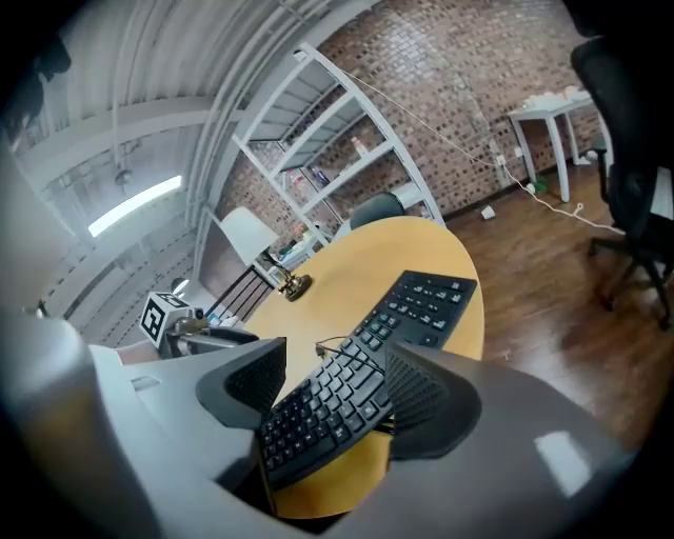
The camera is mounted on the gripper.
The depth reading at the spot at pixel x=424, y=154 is one hundred twenty-six centimetres.
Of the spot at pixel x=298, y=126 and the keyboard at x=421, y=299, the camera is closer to the keyboard at x=421, y=299.
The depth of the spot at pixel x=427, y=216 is one hundred forty-one centimetres.
